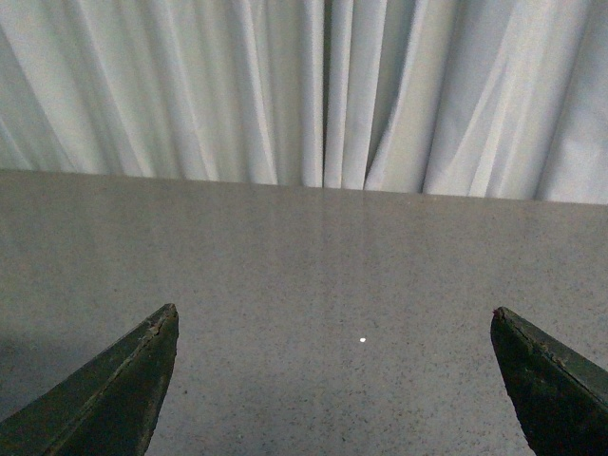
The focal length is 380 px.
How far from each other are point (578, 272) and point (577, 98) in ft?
0.806

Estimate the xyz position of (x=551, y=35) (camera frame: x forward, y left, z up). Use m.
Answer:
(0.494, -0.326, 0.260)

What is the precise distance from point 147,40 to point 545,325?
700 mm

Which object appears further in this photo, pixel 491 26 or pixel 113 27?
pixel 113 27

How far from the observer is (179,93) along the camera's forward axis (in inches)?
25.39

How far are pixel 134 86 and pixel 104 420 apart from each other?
2.418 ft

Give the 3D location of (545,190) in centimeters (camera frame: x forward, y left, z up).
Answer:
(60.9, -39.2, 6.8)

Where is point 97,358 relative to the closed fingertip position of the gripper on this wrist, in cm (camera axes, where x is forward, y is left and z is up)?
(-2.5, 5.0, -0.3)

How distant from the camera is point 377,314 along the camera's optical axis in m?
0.411

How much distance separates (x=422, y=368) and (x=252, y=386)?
0.157m

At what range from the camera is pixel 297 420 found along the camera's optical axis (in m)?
0.310

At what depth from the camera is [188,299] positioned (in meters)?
0.441

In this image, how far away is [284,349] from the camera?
37.4 cm

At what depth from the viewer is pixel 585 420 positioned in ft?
0.229

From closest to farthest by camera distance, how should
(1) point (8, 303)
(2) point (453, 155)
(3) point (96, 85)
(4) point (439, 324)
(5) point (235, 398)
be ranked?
1. (5) point (235, 398)
2. (4) point (439, 324)
3. (1) point (8, 303)
4. (2) point (453, 155)
5. (3) point (96, 85)

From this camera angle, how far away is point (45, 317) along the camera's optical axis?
42.4 cm

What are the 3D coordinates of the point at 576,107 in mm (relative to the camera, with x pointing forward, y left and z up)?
(525, -381, 175)

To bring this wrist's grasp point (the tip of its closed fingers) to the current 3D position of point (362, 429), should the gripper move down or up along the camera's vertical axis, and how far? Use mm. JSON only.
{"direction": "down", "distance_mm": 136}

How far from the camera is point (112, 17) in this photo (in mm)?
616

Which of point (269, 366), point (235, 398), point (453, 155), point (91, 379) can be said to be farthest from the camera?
point (453, 155)

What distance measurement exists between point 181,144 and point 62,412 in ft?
2.301

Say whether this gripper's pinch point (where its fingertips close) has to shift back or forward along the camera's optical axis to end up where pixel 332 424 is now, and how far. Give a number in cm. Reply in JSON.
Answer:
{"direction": "forward", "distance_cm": 20.7}

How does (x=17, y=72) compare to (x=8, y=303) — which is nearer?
(x=8, y=303)

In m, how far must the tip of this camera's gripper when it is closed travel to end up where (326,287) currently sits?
0.357

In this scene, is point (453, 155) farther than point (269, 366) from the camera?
Yes

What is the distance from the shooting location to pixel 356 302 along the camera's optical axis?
1.410 ft

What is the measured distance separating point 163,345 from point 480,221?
56.9 cm
